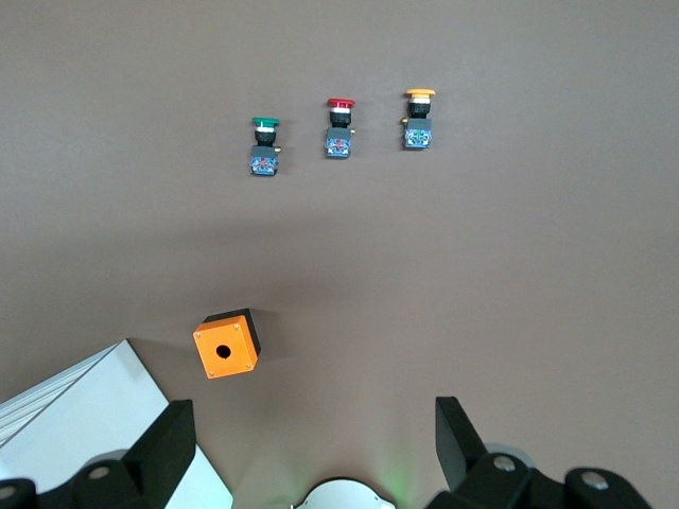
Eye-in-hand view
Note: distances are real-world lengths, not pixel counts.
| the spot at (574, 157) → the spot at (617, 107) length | 87 millimeters. |
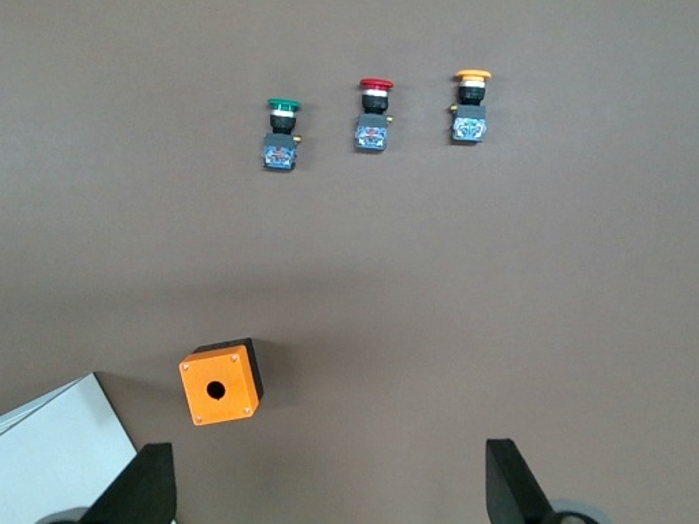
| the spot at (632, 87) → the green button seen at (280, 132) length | 409 millimeters. |
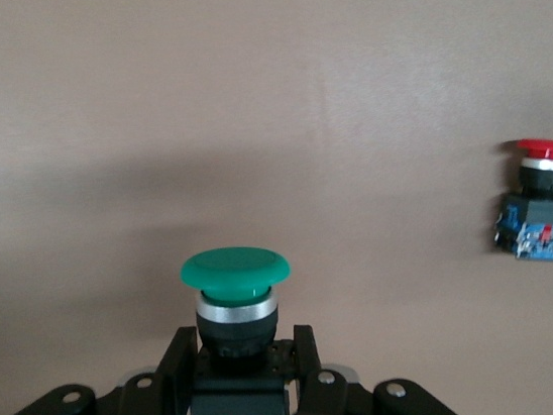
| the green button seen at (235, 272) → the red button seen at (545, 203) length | 217 millimeters. |
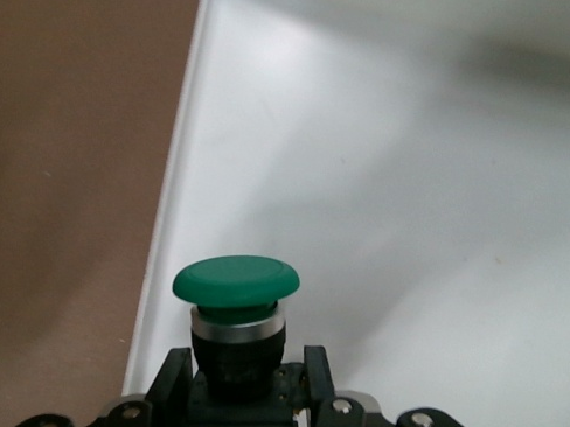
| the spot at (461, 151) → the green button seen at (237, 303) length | 151 millimeters. |
